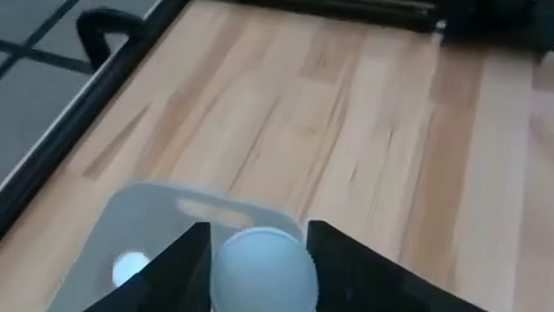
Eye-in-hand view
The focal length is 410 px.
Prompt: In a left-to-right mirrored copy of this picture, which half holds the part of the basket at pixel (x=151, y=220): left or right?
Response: right

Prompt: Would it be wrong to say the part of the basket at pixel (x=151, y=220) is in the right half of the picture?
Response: yes

